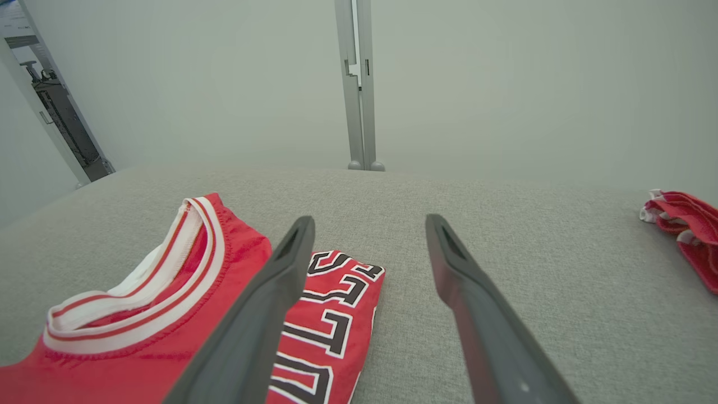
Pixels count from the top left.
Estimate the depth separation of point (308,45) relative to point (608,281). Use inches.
17.2 in.
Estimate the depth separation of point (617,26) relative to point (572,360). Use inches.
13.0 in.
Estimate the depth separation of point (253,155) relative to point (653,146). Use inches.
10.9 in.
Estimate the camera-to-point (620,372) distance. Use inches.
6.8 in.
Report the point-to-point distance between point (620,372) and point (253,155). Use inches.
35.7 in.
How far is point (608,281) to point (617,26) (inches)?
22.7 in.
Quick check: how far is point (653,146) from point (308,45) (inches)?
33.4 in.
